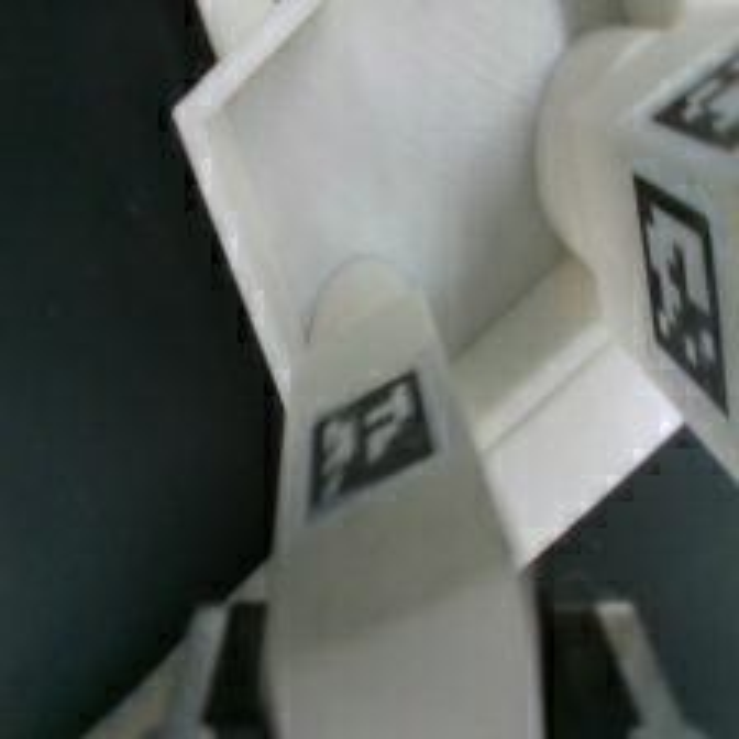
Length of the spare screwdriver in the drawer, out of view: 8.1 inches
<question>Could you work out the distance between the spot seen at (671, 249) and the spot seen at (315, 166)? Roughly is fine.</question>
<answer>approx. 8 centimeters</answer>
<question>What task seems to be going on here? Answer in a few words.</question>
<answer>Assembling tagged plastic parts</answer>
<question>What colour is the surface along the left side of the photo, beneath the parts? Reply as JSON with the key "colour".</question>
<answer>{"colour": "black"}</answer>
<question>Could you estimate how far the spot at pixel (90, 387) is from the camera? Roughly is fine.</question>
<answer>approx. 14 centimeters</answer>
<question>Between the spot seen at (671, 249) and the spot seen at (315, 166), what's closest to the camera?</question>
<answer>the spot seen at (671, 249)</answer>
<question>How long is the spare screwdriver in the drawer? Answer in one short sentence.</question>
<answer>The spare screwdriver is 8.1 inches long.</answer>
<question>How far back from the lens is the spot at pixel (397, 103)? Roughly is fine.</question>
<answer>approx. 13 centimeters</answer>
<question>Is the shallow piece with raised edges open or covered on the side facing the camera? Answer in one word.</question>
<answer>Open</answer>
